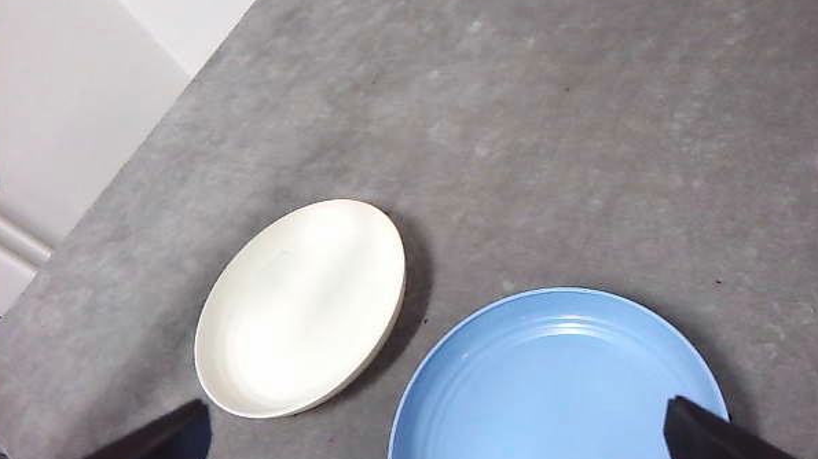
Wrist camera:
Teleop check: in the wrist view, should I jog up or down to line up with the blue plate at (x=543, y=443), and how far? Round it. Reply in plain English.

16 cm down in the wrist view.

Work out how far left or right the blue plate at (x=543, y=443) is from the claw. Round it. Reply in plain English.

It comes to 6 cm right.

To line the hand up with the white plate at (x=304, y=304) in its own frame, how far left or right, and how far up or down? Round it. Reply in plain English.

You'd move 11 cm left and 15 cm down.

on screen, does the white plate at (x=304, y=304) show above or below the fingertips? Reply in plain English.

In the picture, the white plate at (x=304, y=304) is above the fingertips.

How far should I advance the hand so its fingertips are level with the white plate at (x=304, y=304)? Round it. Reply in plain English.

Approximately 38 cm.

